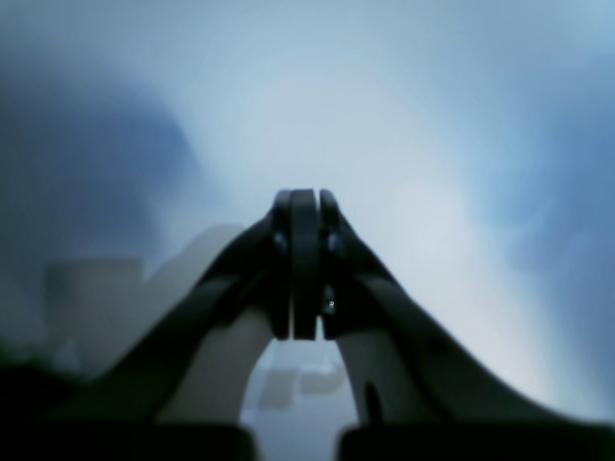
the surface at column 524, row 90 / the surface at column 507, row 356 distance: 133 millimeters.
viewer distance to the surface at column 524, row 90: 177 millimeters.
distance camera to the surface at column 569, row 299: 169 millimeters.
